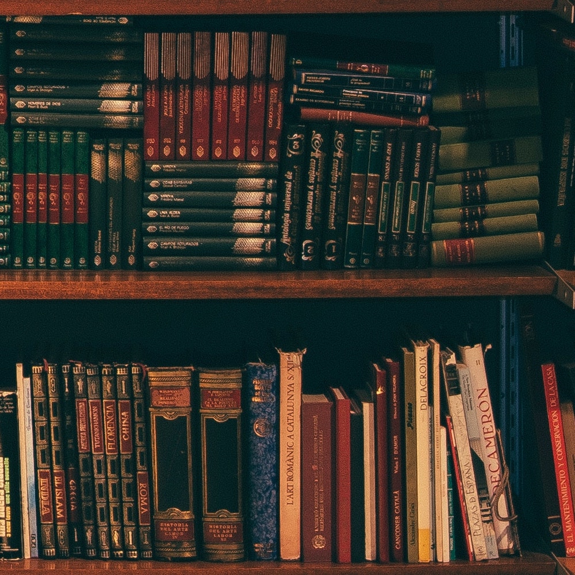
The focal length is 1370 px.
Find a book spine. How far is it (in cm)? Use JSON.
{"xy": [290, 453], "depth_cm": 195.4}
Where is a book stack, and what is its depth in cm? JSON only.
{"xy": [488, 168], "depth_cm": 197.1}
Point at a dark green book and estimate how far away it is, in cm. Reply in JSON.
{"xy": [356, 197], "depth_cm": 194.3}
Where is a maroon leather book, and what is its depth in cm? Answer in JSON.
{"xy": [382, 460], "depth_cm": 196.4}
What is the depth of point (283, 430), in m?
1.950
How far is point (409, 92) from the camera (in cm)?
192.1
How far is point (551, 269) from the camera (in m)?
1.957
